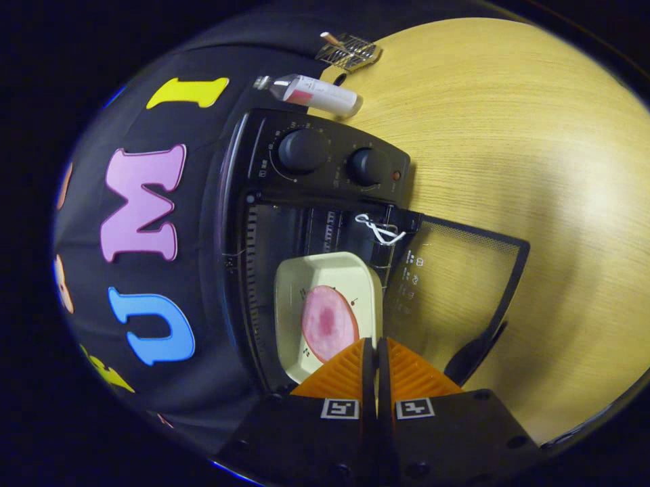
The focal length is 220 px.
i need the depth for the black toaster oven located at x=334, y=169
0.173 m.

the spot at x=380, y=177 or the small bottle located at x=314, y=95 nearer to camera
The spot at x=380, y=177.

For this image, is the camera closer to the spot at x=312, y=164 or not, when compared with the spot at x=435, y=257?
Yep.

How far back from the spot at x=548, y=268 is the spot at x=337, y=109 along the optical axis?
0.201 m.

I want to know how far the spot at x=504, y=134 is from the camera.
0.136 m.

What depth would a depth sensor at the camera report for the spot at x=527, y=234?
0.134 m.

